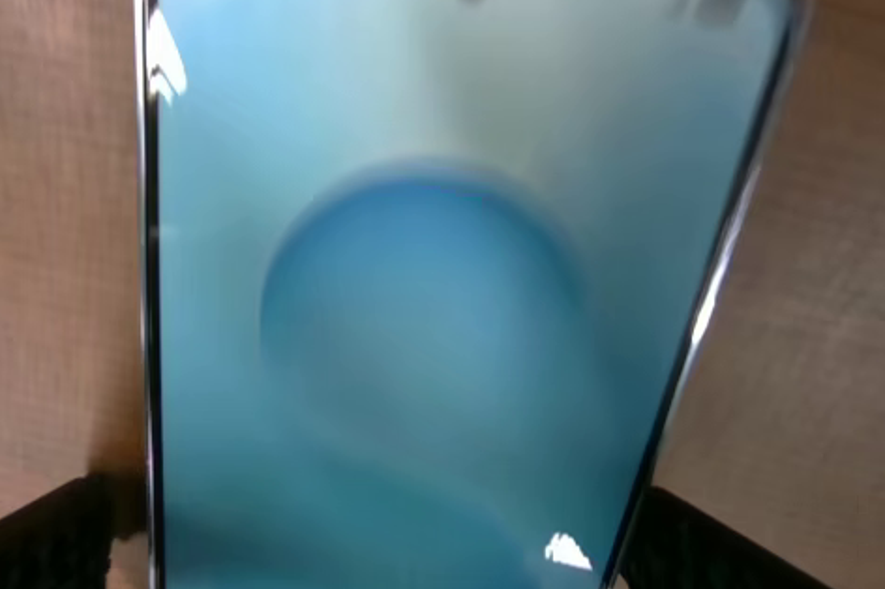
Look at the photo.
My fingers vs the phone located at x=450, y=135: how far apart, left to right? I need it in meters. 0.010 to the right
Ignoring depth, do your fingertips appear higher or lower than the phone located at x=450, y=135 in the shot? lower
